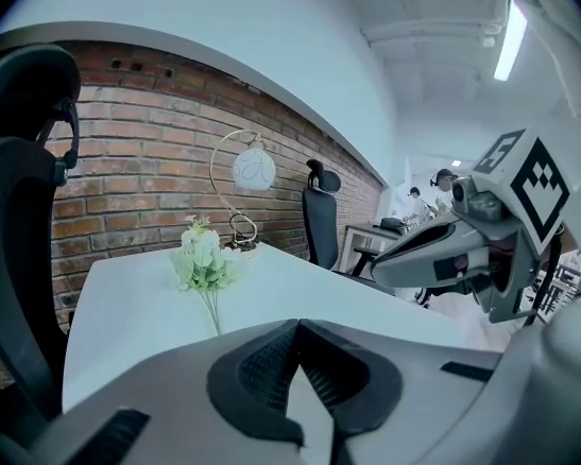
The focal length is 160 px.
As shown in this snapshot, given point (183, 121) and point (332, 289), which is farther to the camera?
point (183, 121)

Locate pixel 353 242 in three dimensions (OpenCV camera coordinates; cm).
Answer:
(72.5, 11.3, 176.6)

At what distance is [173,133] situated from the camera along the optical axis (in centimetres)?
44.3

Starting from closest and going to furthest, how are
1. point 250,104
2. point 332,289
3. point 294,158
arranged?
1. point 332,289
2. point 250,104
3. point 294,158

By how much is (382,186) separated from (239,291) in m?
3.044

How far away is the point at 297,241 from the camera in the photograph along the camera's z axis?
1.099 m

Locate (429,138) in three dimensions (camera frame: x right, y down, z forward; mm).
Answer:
(2344, -1667, 1983)

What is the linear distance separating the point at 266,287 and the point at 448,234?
340mm

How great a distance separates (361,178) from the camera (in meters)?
1.748

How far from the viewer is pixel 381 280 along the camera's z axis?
129mm

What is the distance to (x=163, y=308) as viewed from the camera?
227mm

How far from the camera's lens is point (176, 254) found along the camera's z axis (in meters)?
0.278

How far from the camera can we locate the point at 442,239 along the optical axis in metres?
0.101

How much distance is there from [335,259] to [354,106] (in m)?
1.185

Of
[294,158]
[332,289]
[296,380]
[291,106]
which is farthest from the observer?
[294,158]

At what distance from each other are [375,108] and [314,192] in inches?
56.98

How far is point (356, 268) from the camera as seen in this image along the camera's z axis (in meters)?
1.162

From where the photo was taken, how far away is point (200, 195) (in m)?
0.573

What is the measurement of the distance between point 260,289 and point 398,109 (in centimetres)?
363.4

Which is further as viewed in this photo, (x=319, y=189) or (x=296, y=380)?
(x=319, y=189)

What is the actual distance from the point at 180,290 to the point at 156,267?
0.146 metres

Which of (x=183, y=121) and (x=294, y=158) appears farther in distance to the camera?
(x=294, y=158)

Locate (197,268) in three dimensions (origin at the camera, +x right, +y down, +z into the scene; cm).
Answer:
(-18.3, 6.7, 28.4)
